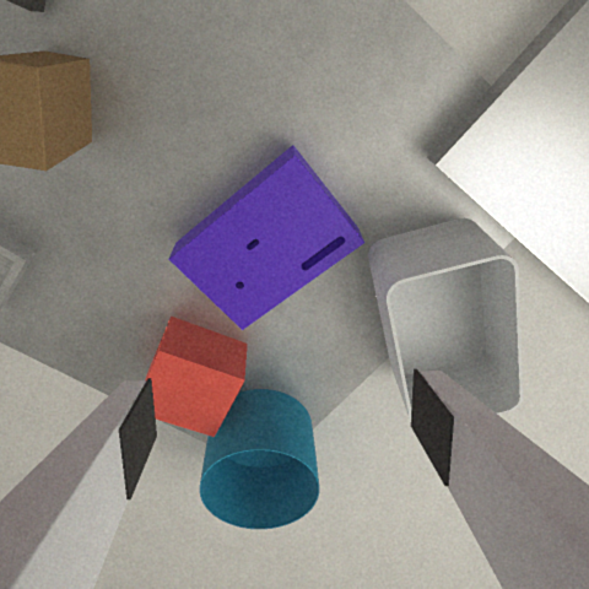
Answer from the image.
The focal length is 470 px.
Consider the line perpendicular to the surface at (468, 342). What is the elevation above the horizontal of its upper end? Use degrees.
90
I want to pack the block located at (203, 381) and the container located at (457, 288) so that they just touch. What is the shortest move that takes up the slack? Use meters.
0.129
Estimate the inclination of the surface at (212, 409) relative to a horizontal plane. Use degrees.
0
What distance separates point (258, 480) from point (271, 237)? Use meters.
0.289
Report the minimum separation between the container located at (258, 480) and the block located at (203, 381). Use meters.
0.005
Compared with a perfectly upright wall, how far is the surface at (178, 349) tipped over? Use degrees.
0
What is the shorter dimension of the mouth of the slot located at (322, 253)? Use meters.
0.008
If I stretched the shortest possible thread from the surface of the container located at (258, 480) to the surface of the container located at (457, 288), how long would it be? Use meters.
0.098
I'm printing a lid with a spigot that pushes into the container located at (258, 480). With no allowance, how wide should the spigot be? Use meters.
0.109
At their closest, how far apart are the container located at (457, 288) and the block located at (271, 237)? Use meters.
0.021
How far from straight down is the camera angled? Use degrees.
30
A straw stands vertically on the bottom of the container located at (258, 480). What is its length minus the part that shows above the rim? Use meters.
0.074
